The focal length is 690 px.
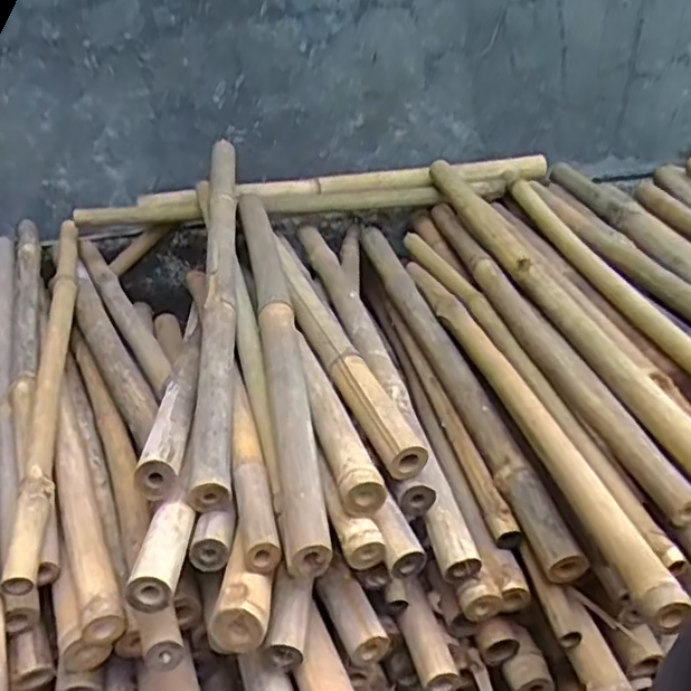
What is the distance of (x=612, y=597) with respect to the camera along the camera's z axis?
60.5 centimetres

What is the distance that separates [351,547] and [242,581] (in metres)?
0.087

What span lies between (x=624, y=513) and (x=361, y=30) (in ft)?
2.317

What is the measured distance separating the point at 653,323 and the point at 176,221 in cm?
63.6

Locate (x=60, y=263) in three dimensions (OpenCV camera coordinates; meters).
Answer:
(-0.376, -0.109, 0.915)

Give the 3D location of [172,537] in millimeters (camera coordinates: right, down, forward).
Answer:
(-129, 143, 518)

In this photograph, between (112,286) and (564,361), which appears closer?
(564,361)

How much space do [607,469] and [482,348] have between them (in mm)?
212

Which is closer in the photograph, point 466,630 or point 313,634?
point 313,634

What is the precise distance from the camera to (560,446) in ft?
2.098

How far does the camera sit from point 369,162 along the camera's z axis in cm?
102.7

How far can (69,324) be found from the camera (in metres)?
0.812

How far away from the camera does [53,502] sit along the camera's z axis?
60.1 cm

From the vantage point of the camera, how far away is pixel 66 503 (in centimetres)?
62.2

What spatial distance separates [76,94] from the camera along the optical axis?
0.938 meters

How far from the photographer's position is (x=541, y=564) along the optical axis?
2.025 feet

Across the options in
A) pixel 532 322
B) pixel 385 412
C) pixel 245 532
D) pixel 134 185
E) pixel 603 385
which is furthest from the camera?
pixel 134 185

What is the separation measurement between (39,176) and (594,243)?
2.512ft

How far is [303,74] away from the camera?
0.965 m

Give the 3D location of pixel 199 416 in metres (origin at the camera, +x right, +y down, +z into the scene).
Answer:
(-0.130, 0.063, 0.617)

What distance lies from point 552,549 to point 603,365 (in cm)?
21.1

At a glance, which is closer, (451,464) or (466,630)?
(466,630)

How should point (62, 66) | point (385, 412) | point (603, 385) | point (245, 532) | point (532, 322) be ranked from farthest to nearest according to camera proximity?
1. point (62, 66)
2. point (532, 322)
3. point (603, 385)
4. point (385, 412)
5. point (245, 532)
